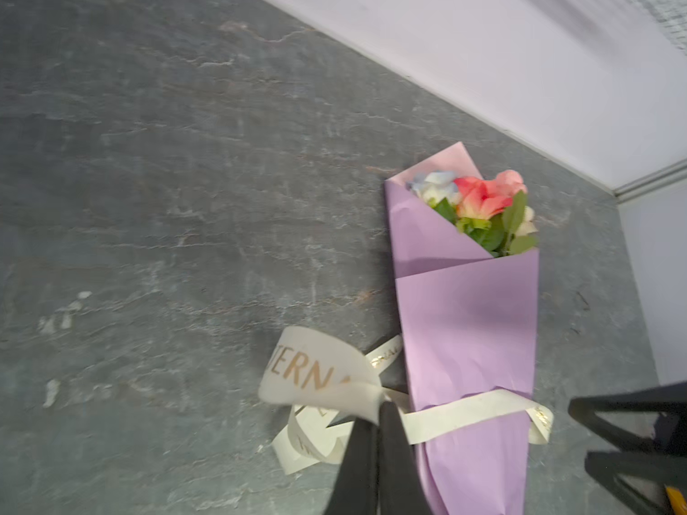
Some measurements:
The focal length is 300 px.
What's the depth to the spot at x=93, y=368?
26.1 centimetres
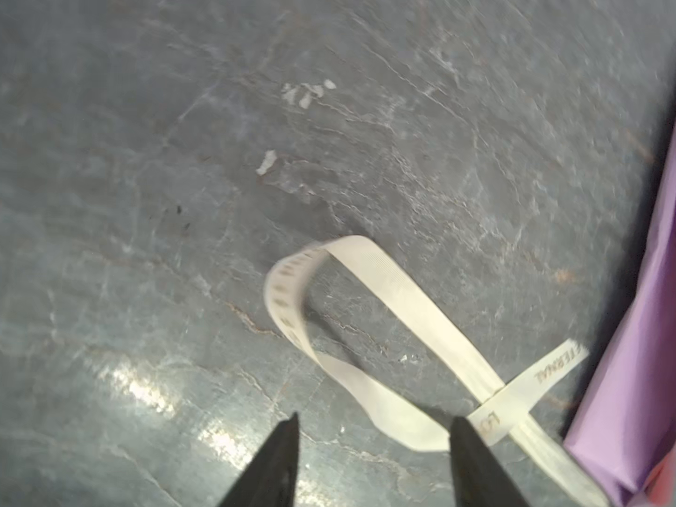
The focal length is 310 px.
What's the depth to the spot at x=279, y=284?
20.9 centimetres
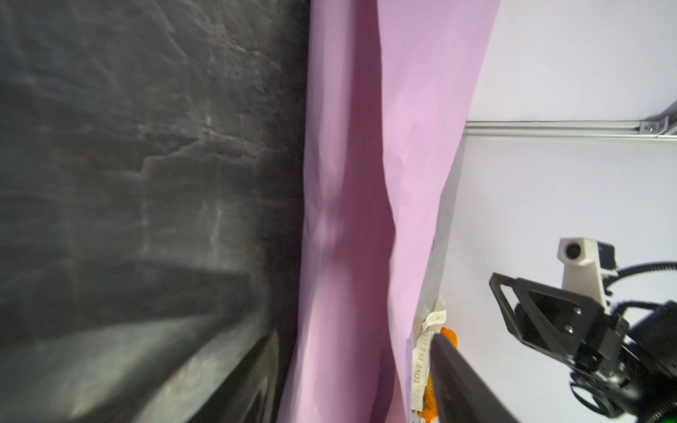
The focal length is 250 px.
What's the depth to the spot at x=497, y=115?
62.6 centimetres
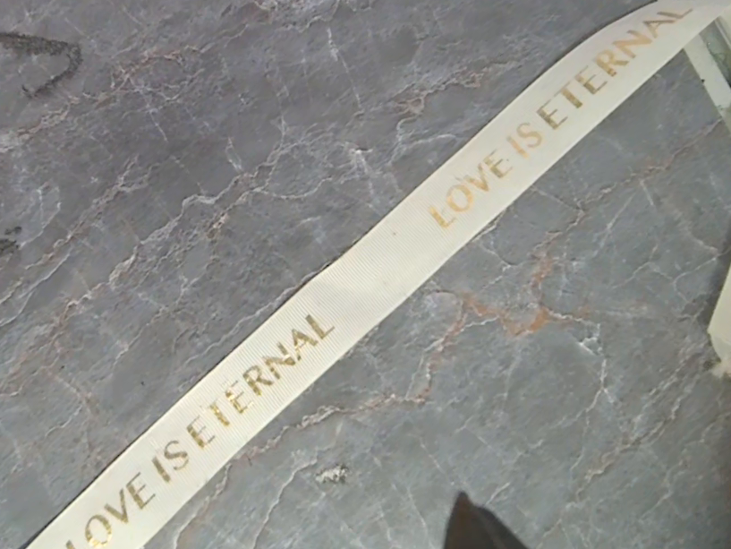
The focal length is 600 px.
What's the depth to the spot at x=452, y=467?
23.1 centimetres
